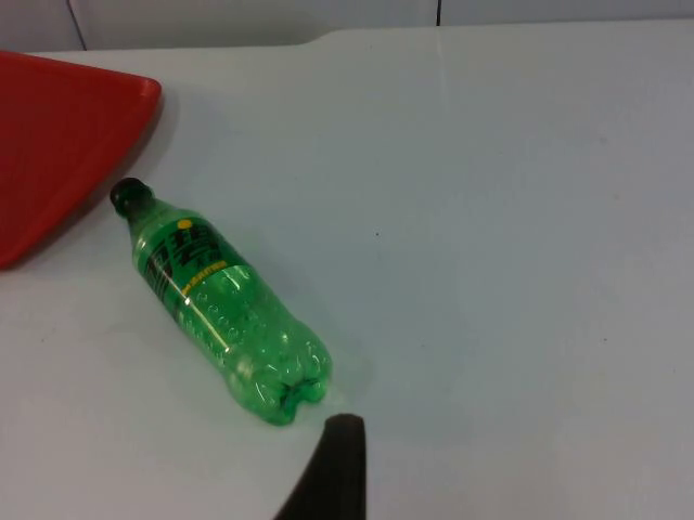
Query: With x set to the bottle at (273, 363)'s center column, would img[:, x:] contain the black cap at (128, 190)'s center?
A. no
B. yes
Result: A.
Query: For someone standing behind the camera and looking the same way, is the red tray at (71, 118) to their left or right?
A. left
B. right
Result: A.
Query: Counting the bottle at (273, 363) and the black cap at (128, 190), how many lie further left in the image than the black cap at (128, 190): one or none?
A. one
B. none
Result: B.
